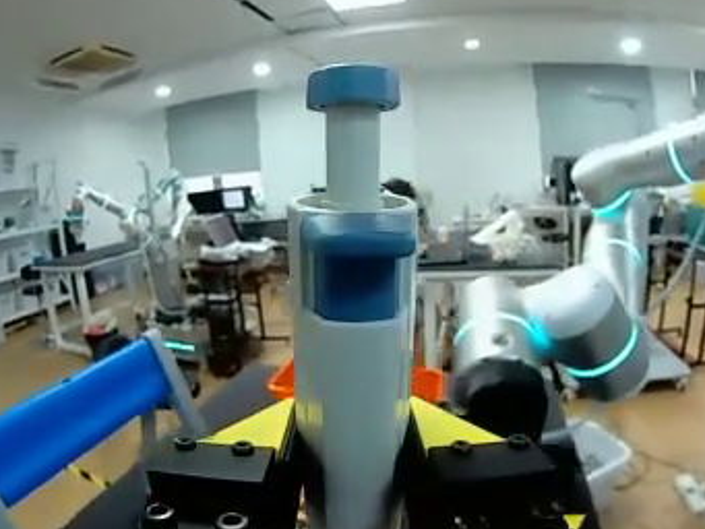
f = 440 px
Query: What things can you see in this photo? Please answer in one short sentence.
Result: I can see a white and blue pipette-like tool, black and yellow gripper parts, silver-white robot arms with glowing cyan rings, a blue panel, orange and white bins, tables, monitors and shelves.
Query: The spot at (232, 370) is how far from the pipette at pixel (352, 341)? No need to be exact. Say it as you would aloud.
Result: nine feet
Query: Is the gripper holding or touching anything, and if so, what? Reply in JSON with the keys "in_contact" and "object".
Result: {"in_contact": true, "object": "white and blue pipette-like tool"}
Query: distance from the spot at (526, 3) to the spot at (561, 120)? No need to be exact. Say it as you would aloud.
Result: seven feet
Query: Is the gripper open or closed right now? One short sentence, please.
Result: The gripper is closed around an object, with its jaws held apart by it.
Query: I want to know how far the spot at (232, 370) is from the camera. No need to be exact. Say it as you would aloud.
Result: nine feet
